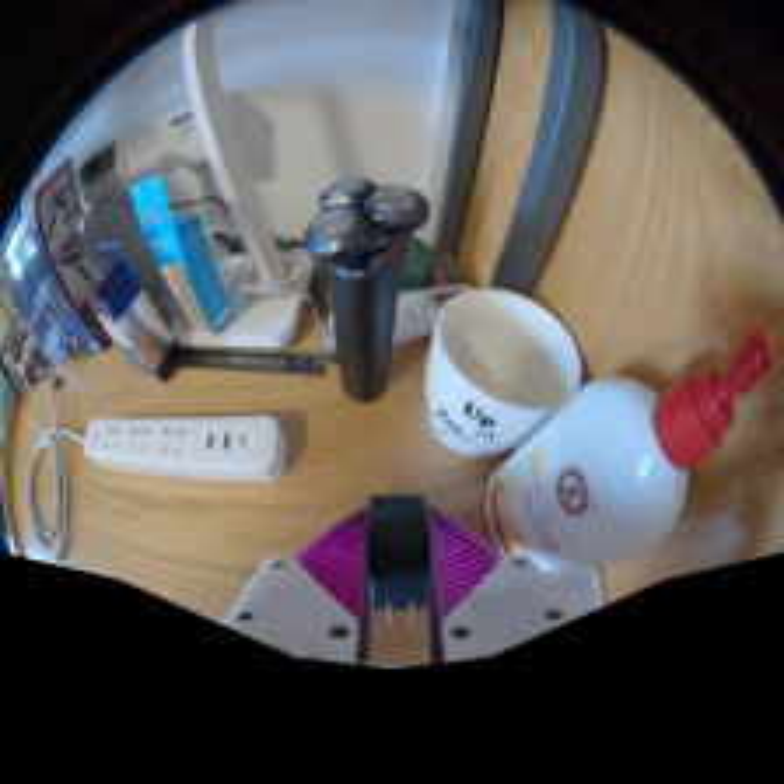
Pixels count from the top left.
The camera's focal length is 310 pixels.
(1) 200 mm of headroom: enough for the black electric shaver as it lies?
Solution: yes
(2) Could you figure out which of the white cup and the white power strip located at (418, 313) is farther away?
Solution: the white power strip
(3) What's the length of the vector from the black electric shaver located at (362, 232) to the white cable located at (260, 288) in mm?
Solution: approx. 175 mm
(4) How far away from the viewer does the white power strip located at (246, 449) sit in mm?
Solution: approx. 189 mm
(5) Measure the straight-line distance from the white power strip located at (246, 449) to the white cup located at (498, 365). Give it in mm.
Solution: approx. 181 mm
